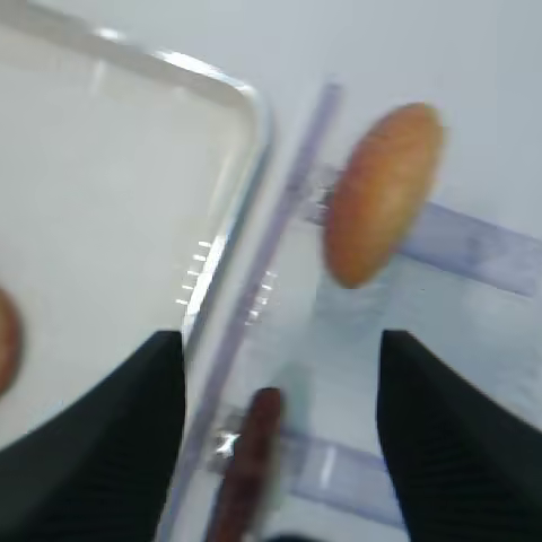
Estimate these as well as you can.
Question: Compute the distance along the gripper's forward axis from the finger tips to the smaller orange bun at x=384, y=186. (in centimeters) Reply in plain English.
Answer: 11.8cm or so.

Question: how far is the hand from the tray at x=90, y=163 at the finger tips
(in centimeters) Reply in plain English.
Answer: Around 23.3cm to the tray at x=90, y=163.

Question: how far should the hand go to the side and up or down to be in front of the smaller orange bun at x=384, y=186
(in centimeters) Reply in plain English.
Answer: 4.3cm right and 1.0cm up.

